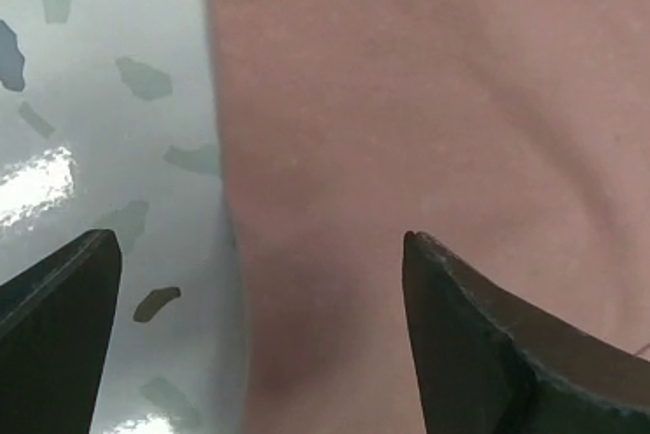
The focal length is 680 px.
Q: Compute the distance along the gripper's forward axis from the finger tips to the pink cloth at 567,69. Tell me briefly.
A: About 2.4 inches.
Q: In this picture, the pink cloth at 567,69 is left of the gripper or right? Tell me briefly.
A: Confirmed: right.
